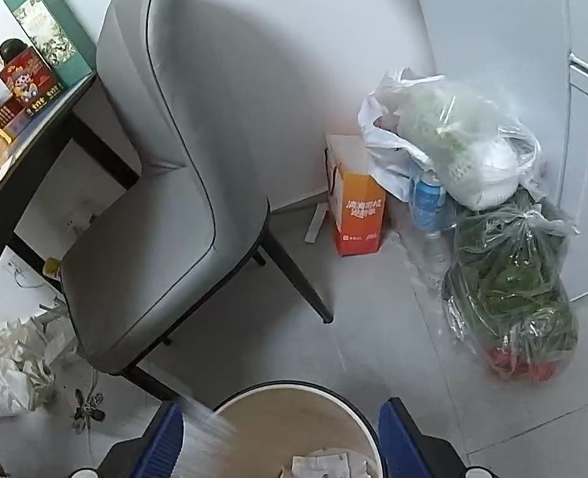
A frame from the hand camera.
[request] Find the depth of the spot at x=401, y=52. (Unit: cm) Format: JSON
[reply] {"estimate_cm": 83.9}
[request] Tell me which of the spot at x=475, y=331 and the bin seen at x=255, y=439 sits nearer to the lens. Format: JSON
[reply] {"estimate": "bin seen at x=255, y=439"}
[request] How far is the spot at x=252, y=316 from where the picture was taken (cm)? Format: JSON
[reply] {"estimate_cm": 100.5}
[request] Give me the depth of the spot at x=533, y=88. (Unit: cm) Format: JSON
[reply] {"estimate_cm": 49.4}
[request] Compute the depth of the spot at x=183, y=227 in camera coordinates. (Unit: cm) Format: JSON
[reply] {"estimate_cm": 64.4}
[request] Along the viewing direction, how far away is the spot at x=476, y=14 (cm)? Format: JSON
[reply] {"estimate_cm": 53.9}
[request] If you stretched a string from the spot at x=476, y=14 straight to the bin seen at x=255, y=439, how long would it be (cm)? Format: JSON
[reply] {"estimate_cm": 79.2}
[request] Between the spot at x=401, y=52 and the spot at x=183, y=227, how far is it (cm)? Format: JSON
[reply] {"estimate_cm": 67.5}
